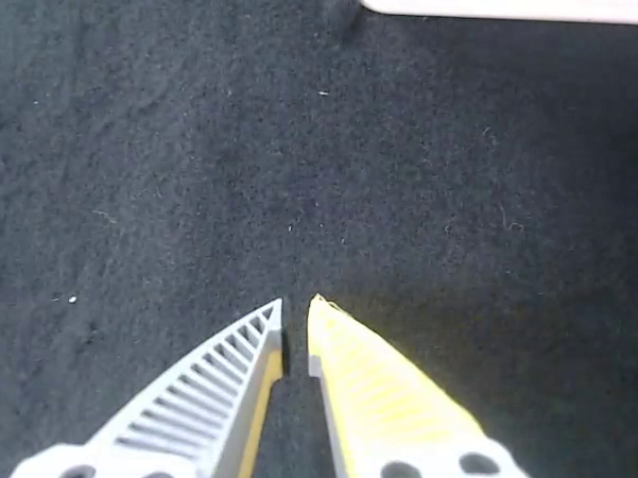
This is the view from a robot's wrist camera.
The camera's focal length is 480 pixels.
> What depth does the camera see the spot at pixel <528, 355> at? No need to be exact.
14 cm
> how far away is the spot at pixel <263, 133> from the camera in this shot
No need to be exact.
16 cm
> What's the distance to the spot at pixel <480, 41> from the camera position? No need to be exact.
16 cm
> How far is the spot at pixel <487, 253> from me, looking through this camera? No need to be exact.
14 cm
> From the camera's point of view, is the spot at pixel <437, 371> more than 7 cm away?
Yes
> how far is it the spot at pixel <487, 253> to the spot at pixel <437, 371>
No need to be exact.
4 cm
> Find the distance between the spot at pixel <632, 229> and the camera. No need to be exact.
14 cm
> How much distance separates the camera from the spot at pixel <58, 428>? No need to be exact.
15 cm
